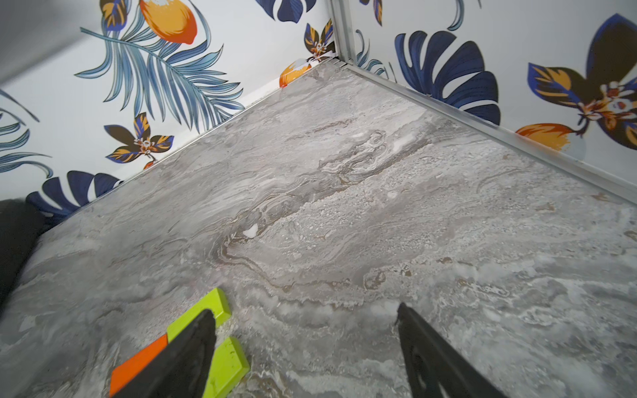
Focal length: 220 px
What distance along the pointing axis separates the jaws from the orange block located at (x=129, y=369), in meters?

0.059 meters.

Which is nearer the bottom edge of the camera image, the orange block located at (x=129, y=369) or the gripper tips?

The orange block located at (x=129, y=369).

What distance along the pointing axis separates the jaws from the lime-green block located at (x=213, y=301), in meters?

0.098 meters.

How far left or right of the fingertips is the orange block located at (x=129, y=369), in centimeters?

Left: 17.6 centimeters.

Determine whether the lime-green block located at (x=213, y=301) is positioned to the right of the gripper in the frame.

Nope.

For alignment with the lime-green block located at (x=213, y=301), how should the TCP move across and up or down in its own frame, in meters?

Left: 0.101 meters, then down: 0.110 meters.

